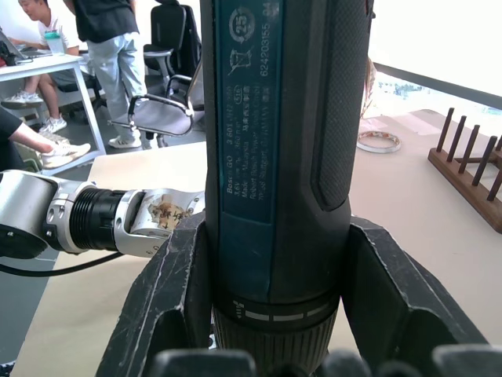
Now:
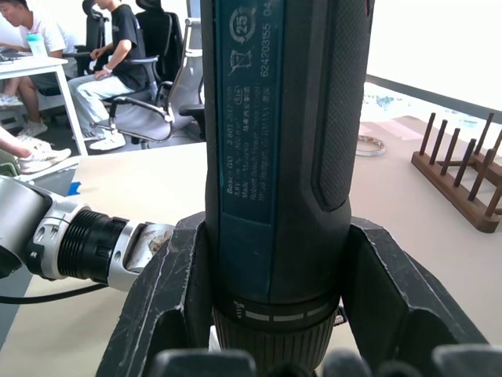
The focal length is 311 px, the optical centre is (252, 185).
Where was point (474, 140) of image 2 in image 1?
[494, 137]
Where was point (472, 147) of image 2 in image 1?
[493, 143]
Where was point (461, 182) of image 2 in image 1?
[480, 181]
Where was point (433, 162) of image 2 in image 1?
[451, 159]
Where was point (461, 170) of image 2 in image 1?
[481, 168]
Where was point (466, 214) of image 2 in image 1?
[484, 214]
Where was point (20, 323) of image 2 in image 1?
[42, 323]
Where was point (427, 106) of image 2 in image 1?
[447, 97]
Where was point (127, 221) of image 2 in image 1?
moved
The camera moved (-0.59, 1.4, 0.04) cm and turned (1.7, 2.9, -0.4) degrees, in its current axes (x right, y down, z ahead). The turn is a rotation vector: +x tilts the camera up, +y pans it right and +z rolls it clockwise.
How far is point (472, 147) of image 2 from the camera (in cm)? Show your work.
Match in image 1: (493, 143)
Lens distortion: small
Without the rotation = (493, 143) rotated by (-1.7, -2.9, 0.4) degrees = (468, 155)
Parallax in y = 155 - 147 = 8 px, too small to triangulate
Depth by eye: about 46.1 cm
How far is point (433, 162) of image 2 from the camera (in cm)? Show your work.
Match in image 1: (451, 159)
Lens distortion: small
Without the rotation = (451, 159) rotated by (-1.7, -2.9, 0.4) degrees = (429, 170)
Parallax in y = 170 - 162 = 8 px, too small to triangulate
Depth by eye: about 53.7 cm
